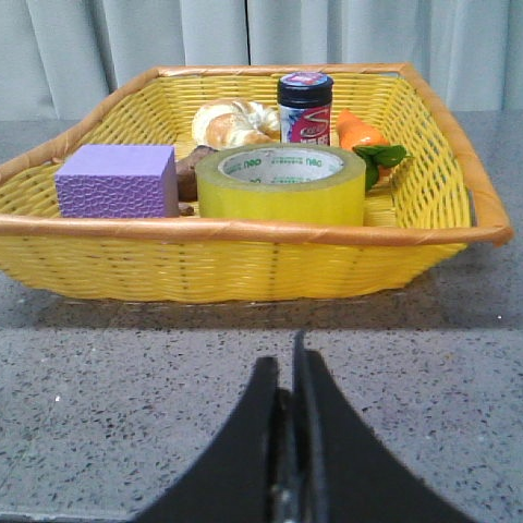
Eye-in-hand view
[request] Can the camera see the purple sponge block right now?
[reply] Yep
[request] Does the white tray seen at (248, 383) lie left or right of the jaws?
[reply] Not visible
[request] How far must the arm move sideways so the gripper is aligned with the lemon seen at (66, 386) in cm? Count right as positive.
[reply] No lemon in this image
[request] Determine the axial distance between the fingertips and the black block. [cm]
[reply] Black block not found
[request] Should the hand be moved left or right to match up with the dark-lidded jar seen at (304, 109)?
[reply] right
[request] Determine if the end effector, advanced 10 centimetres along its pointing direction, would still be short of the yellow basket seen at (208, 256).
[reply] Yep
